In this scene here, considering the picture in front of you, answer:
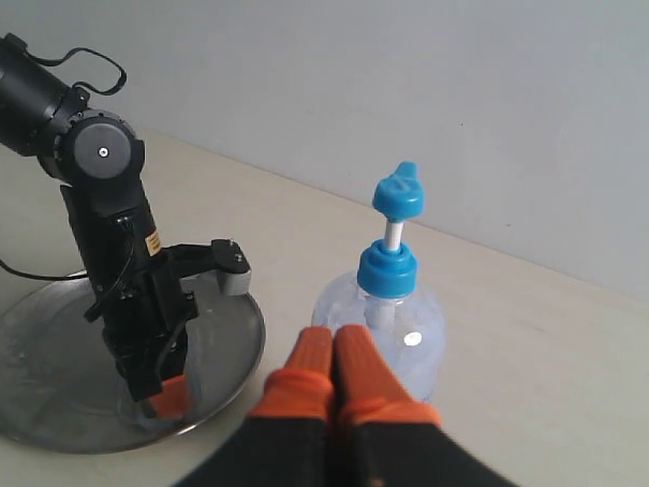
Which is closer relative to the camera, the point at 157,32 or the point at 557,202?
the point at 557,202

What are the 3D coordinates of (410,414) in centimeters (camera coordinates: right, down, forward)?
(1.3, 2.6, 8.2)

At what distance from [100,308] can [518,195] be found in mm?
531

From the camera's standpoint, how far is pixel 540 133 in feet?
2.129

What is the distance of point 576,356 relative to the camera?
0.584 meters

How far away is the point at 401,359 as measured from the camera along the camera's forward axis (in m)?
0.321

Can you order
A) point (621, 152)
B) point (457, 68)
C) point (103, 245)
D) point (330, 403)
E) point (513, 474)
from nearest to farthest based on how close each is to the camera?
point (330, 403) → point (103, 245) → point (513, 474) → point (621, 152) → point (457, 68)

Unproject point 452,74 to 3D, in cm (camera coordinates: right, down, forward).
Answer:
(16.4, -21.8, 67.4)

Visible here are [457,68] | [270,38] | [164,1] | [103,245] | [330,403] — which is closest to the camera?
[330,403]

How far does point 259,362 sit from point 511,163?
41.2 cm

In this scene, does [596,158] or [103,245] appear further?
[596,158]

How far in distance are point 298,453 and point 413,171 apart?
0.261 meters

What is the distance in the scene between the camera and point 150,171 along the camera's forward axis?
0.881m

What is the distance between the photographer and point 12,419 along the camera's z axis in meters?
0.459

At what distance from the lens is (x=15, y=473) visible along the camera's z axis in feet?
1.384

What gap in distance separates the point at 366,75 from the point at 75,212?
0.480 metres

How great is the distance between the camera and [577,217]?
0.673m

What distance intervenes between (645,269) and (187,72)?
2.502 ft

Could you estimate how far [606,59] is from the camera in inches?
22.62

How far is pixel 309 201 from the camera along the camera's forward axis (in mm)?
843

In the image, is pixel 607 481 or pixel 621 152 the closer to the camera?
pixel 607 481

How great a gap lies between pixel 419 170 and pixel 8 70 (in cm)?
54.9

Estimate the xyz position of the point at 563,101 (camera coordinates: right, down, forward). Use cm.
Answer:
(28.1, -16.7, 61.8)
